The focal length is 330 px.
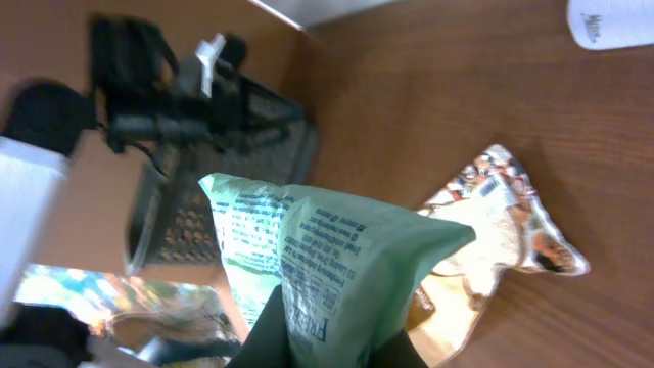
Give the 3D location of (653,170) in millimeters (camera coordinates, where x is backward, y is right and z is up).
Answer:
(-282, 282, 11)

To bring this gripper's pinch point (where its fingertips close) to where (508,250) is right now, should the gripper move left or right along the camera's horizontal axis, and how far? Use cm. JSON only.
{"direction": "right", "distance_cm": 18.0}

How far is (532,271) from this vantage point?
33.1cm

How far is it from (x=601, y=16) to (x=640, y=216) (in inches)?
7.15

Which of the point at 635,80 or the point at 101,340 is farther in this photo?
the point at 101,340

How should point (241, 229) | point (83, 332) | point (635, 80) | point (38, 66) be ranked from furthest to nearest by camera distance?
1. point (38, 66)
2. point (83, 332)
3. point (635, 80)
4. point (241, 229)

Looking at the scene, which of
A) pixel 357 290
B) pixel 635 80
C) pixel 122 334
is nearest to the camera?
pixel 357 290

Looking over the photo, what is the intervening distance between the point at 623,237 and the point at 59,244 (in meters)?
1.038

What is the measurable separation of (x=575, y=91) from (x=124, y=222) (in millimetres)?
951

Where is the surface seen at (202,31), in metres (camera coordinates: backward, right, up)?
(-0.845, -0.311, 0.389)

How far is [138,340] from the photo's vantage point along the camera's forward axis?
2085mm

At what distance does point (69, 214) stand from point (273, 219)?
91.9 centimetres

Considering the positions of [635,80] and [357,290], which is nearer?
[357,290]

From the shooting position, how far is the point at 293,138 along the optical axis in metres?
0.709

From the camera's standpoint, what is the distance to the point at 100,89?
0.339 metres

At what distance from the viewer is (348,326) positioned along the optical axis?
0.061 meters

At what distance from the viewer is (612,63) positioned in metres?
0.327

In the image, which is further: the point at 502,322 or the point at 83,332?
the point at 83,332

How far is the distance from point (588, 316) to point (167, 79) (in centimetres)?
48.2

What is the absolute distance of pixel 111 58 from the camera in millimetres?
337

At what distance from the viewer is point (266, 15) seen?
921mm

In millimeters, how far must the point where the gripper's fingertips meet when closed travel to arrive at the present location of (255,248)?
25

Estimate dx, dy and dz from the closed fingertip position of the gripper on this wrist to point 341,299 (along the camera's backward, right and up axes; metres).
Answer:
(0.032, 0.004, 0.013)

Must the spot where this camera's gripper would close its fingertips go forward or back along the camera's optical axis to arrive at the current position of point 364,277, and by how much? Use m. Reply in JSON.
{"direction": "back", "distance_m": 0.032}

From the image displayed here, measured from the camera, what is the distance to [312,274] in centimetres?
6.9

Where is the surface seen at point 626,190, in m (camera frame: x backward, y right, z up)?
(-0.292, 0.269, -0.007)

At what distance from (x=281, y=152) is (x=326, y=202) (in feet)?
2.060
